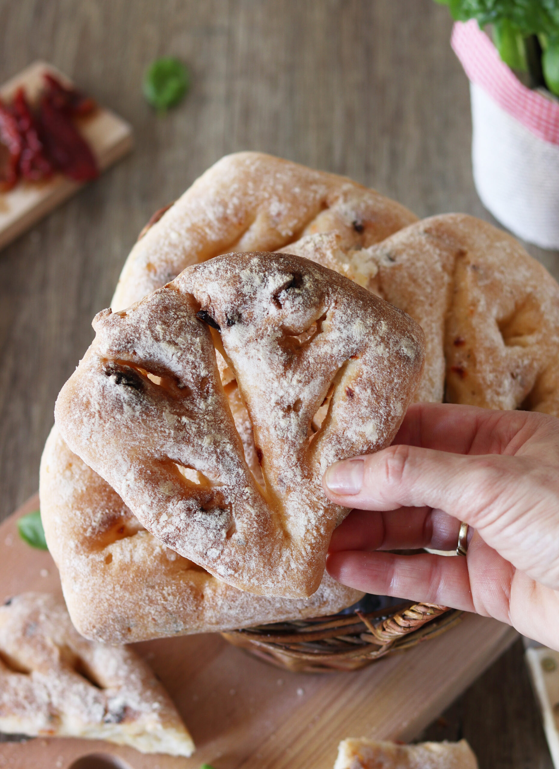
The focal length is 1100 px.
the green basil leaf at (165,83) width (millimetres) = 30
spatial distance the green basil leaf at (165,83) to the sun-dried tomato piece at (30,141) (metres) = 0.109
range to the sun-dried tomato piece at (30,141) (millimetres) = 689
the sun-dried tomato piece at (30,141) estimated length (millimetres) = 59
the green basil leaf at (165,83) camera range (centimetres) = 74.3
